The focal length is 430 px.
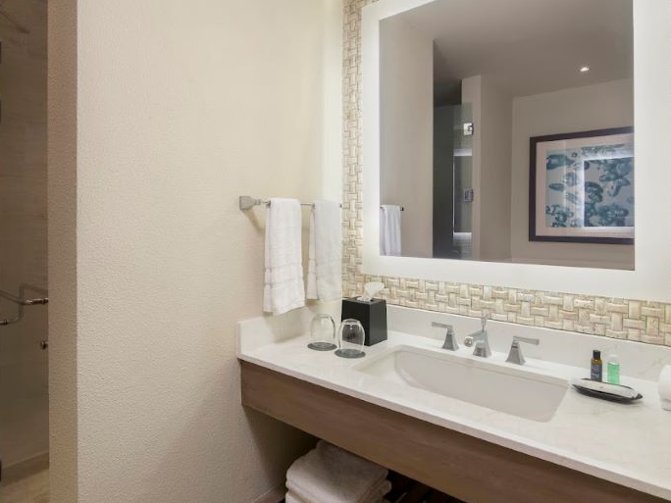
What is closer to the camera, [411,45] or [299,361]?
[299,361]

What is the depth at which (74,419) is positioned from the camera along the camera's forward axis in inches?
39.8

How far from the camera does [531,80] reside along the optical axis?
1.42 meters

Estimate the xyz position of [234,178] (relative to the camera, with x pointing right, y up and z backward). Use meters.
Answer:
(-0.33, 0.23, -1.36)

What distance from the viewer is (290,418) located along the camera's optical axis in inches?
50.7

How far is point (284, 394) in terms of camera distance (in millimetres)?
1299

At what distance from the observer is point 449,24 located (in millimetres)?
1579

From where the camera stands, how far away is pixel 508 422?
3.21ft

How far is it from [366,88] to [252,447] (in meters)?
1.41

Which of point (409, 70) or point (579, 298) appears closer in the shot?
point (579, 298)

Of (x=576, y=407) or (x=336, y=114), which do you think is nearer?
(x=576, y=407)

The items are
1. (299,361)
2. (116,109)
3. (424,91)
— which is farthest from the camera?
(424,91)

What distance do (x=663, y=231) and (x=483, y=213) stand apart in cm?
48

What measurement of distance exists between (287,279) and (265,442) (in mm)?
589

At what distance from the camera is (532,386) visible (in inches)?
50.2

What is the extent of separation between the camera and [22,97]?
4.76ft

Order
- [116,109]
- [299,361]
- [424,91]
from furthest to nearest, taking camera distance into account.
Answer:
[424,91] > [299,361] > [116,109]

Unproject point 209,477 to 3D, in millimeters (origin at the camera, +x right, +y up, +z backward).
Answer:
(-393, -701, -1318)

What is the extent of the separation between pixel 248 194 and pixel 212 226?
0.60 ft

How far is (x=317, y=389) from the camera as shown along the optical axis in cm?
122

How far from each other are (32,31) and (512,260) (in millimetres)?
1756

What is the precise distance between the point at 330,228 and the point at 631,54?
1007 mm

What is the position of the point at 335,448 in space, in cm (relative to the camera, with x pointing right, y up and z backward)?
(0, -69, -154)
